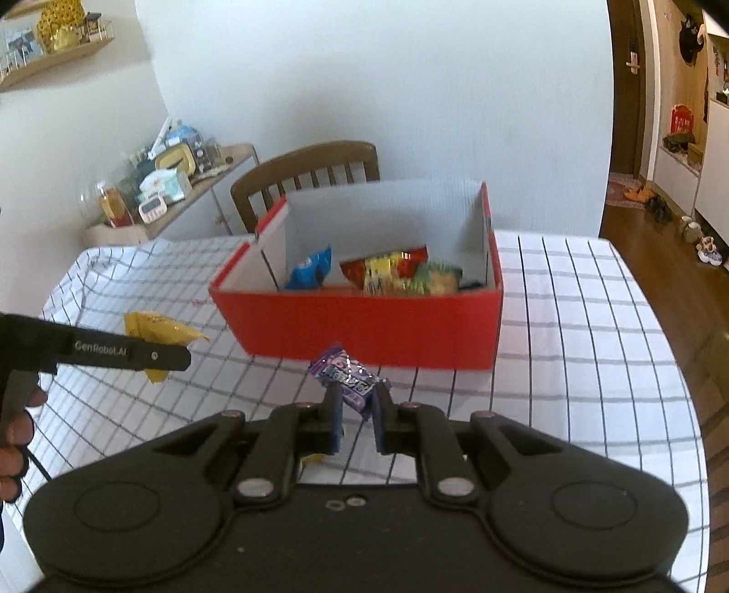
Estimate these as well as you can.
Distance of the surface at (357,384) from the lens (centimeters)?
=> About 14.1 centimeters.
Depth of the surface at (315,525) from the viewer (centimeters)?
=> About 4.8 centimeters.
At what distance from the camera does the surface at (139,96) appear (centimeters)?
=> About 90.1 centimeters.
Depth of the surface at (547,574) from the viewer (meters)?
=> About 0.032 meters.
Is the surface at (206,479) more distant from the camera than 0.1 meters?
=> No.
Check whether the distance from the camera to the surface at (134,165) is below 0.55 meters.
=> No.
